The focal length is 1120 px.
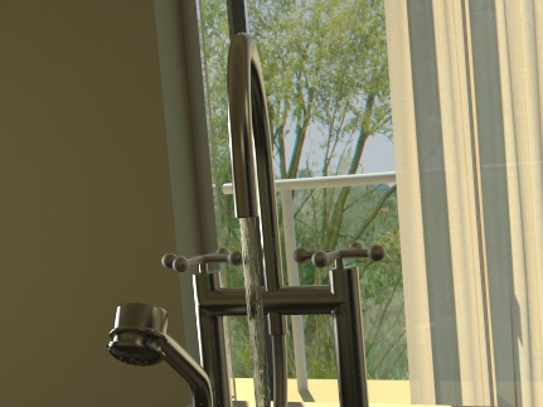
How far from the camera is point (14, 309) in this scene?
420 centimetres

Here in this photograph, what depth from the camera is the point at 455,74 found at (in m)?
3.27

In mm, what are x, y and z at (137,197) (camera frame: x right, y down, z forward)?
(-458, -21, 3897)

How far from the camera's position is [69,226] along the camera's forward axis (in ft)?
13.3

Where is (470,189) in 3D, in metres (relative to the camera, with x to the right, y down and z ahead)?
(0.59, -0.04, 3.29)

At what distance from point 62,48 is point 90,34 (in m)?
0.13

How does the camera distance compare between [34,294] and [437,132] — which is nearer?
[437,132]

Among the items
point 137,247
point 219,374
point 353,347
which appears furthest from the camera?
point 137,247

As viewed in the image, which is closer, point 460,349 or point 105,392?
point 460,349

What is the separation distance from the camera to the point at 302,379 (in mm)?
3836

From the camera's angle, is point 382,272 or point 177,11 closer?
point 382,272

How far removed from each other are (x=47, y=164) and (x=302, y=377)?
1.19 m

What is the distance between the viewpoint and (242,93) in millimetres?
932

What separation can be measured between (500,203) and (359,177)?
58 cm

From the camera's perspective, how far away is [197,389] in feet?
3.83

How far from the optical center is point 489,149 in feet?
10.6

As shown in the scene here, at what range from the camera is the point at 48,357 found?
414 centimetres

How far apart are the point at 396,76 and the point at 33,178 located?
1467mm

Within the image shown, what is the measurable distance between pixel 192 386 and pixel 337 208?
2.58 m

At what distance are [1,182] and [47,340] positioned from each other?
60cm

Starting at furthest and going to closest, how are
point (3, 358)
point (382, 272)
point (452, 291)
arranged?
point (3, 358), point (382, 272), point (452, 291)

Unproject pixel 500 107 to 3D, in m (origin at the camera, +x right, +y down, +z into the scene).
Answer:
(0.67, -0.28, 3.21)

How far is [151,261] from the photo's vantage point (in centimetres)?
389
